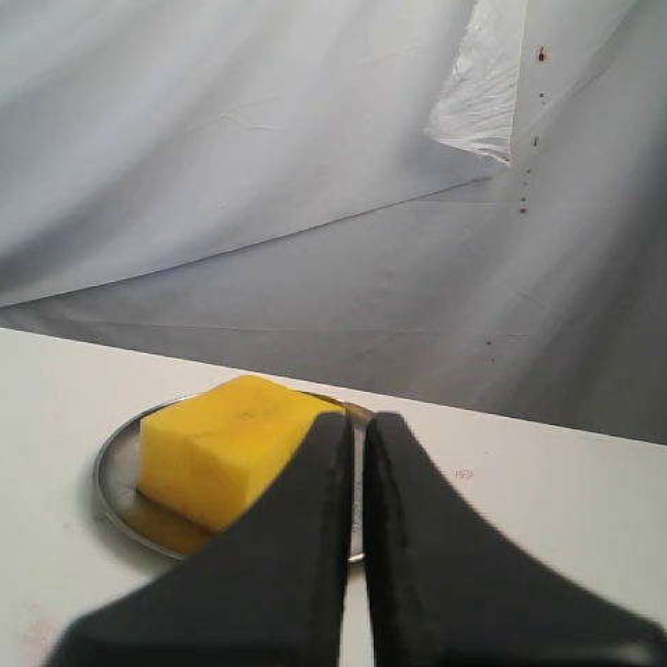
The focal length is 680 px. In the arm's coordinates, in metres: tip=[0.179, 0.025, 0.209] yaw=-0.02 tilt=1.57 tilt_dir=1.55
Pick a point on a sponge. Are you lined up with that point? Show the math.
Sponge: at (218, 445)
Going straight down, the gripper lands: below the picture
Gap right in the picture ≈ -0.066 m
Gap up in the picture ≈ 0.303 m
Picture right, in the arm's axes = (cos(yaw), sin(yaw)) = (cos(-0.02), sin(-0.02)) = (1.000, -0.020)
Picture up, in the arm's axes = (-sin(yaw), cos(yaw)) = (0.020, 1.000)
Move = gap right * picture right + gap up * picture up = -0.066 * (1.000, -0.020) + 0.303 * (0.020, 1.000) = (-0.060, 0.304) m
Goal = tip + move = (0.179, 0.025) + (-0.060, 0.304) = (0.119, 0.329) m
Distance to move = sqrt((-0.060)^2 + 0.304^2) = 0.310 m
Lined up (within 0.02 m)? 0.310 >= 0.02, so no
